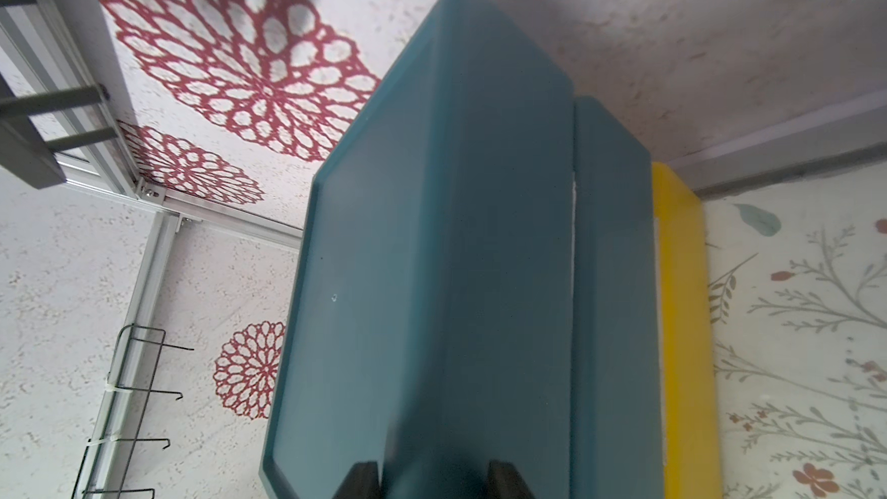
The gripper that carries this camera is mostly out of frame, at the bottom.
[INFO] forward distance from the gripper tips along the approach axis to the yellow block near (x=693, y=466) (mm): 56
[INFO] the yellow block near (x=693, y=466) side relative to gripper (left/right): right
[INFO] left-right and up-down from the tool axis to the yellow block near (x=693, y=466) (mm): 133 right; 65 down
